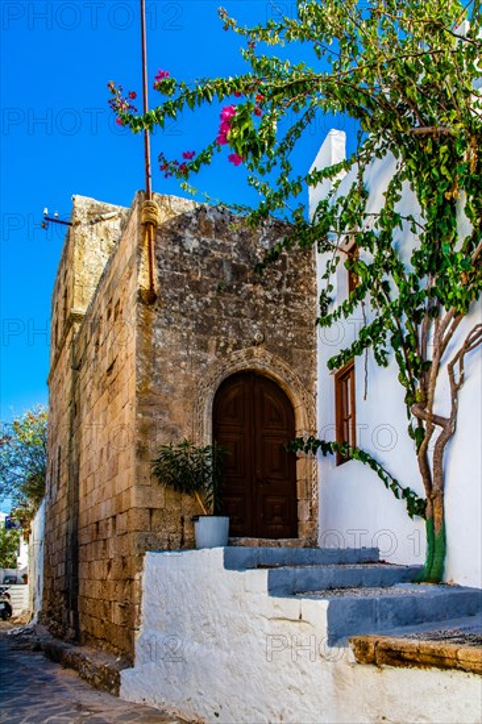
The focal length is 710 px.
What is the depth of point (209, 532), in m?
6.406
